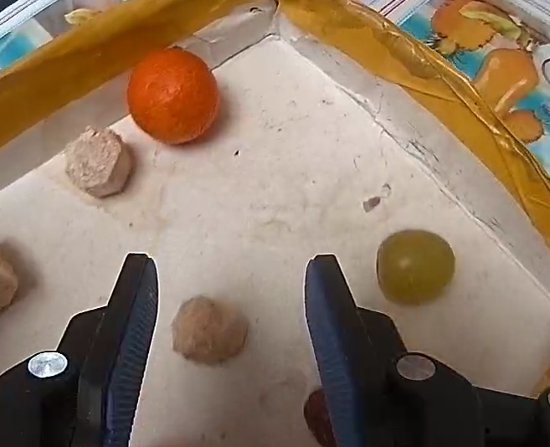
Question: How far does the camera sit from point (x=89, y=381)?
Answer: 7.7 centimeters

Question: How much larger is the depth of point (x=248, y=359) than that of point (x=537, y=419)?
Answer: 9.3 centimeters

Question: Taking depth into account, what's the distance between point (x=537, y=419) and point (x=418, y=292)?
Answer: 9.1 centimeters

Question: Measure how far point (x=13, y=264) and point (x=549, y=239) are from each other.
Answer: 19.0 centimeters

